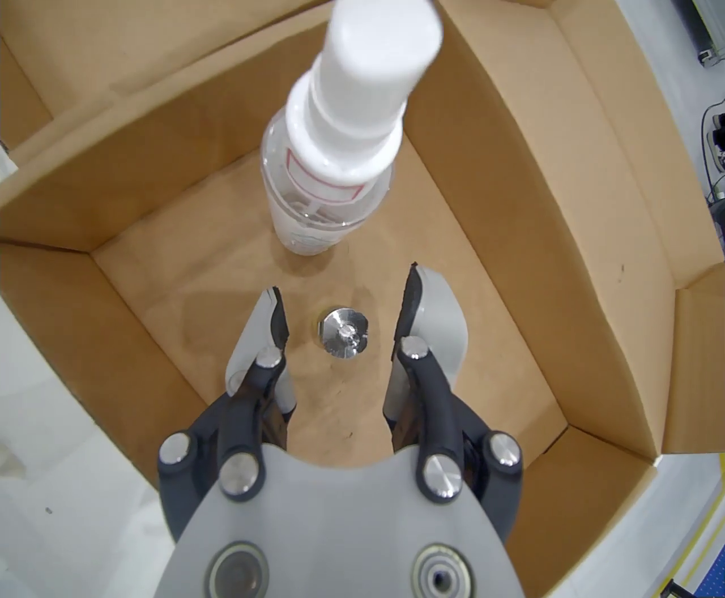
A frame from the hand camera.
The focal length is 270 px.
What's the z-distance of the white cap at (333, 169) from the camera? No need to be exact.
6 cm

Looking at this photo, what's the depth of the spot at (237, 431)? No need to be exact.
7 cm

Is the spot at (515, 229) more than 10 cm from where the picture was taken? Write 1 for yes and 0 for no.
1

